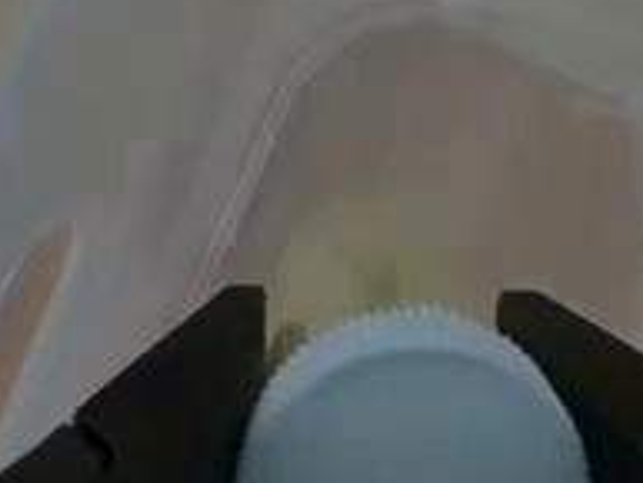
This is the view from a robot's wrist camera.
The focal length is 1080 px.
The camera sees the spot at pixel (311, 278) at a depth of 6in.
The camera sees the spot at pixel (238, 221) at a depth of 6in.
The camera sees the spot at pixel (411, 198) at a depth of 6in.
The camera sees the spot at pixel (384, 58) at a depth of 6in.
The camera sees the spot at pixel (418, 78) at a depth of 6in.
